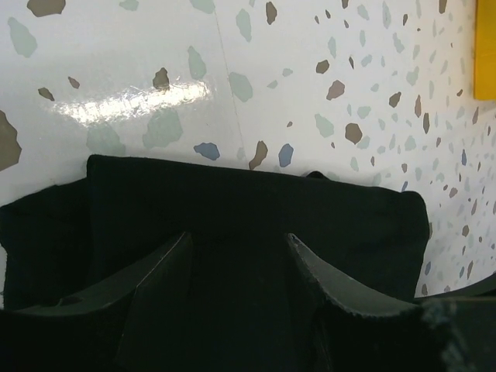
The arm's lateral step to align the jaws with the black cloth @ (x=70, y=235) is 0.070 meters left.
